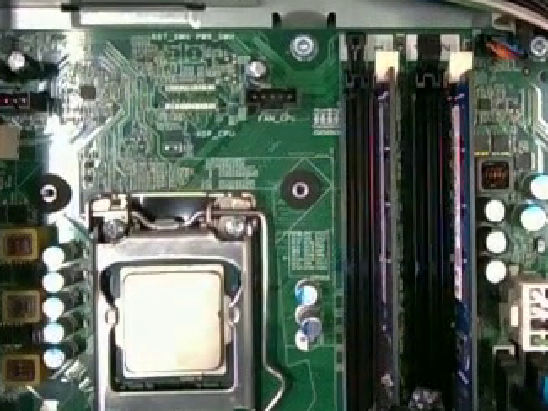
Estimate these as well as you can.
Q1. More than 5 inches between the camera and pixel x=250, y=27? Return a boolean.
A1. True

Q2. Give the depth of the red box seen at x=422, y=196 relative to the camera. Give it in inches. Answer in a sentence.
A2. This image doesn't seem to have a red box in it.

Q3. Locate the processor socket with one point.
A3. x=169, y=324

